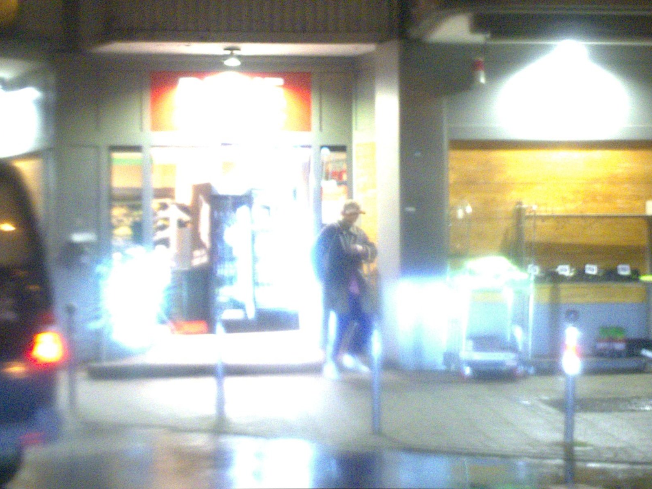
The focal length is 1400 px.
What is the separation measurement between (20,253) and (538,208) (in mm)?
8143

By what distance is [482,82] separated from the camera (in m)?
14.8

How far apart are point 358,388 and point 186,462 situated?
2.62 metres

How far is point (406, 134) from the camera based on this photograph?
1458 cm

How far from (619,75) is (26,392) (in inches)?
368

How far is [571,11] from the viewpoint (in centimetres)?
1298

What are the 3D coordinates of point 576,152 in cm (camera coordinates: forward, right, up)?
(1482, 266, 98)

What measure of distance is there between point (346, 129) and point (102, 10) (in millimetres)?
2979

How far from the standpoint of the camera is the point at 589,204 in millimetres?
14862

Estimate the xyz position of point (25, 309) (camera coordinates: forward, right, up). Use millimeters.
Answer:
(7231, -1551, -334)

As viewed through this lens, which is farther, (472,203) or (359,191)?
(359,191)

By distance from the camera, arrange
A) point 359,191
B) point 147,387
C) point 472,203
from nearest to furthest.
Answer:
1. point 147,387
2. point 472,203
3. point 359,191

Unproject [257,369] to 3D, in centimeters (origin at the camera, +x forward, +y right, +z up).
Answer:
(1449, -71, -129)

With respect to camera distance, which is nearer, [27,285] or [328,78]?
[27,285]

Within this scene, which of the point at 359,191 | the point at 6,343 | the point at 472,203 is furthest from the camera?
the point at 359,191

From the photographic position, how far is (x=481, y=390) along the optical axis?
1425cm

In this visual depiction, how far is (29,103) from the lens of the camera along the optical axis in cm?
1641

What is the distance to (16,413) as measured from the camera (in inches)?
282

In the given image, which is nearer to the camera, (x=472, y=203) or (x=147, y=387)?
(x=147, y=387)

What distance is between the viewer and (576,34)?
13.1m

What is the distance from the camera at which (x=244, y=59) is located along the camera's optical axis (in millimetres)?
15436

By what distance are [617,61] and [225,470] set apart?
21.0 ft

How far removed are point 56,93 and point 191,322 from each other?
12.5 feet
